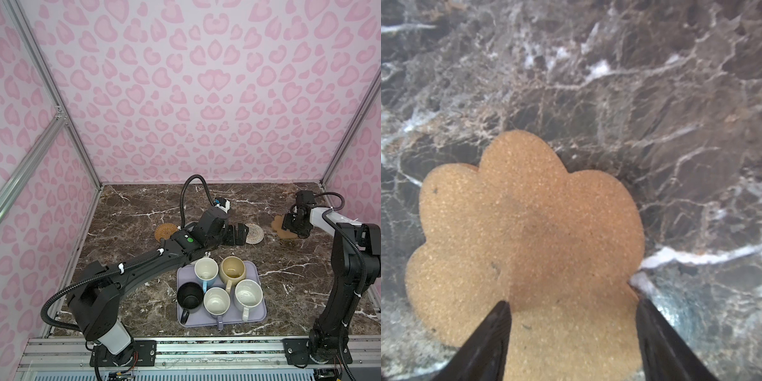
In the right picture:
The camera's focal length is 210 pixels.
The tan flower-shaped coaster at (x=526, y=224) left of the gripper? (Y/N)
Y
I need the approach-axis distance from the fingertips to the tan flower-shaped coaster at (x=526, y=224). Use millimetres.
20
